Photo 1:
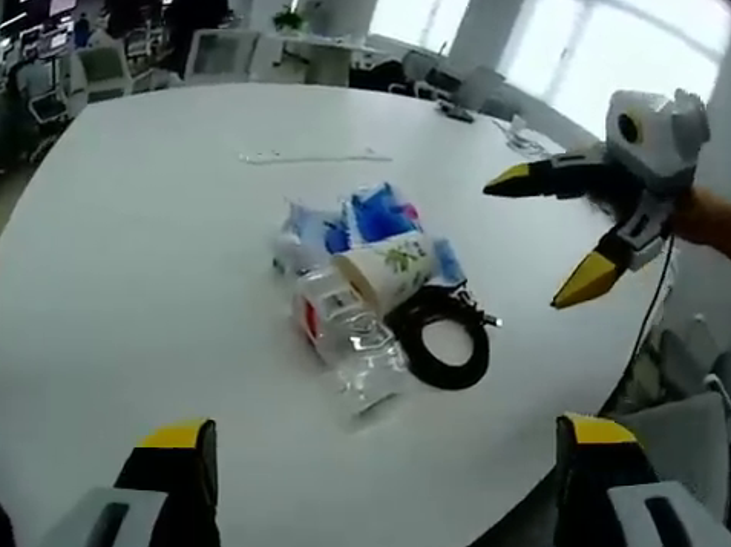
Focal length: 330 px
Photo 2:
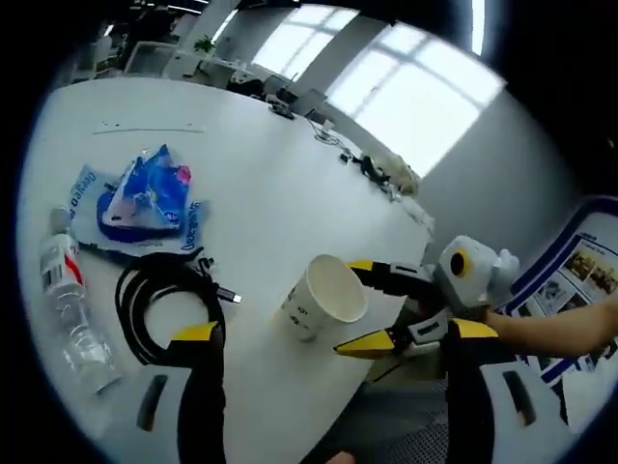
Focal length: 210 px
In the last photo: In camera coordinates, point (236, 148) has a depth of 41.0 centimeters.
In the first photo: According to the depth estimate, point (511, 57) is 219.6 centimeters from the camera.
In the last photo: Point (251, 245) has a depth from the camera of 26.1 centimeters.
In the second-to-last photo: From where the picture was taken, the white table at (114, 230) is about 31.9 centimeters away.
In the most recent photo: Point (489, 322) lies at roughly 16.8 centimeters from the camera.
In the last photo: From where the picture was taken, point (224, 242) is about 23.6 centimeters away.
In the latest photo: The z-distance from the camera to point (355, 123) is 223.8 centimeters.
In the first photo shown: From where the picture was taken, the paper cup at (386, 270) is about 27.4 centimeters away.
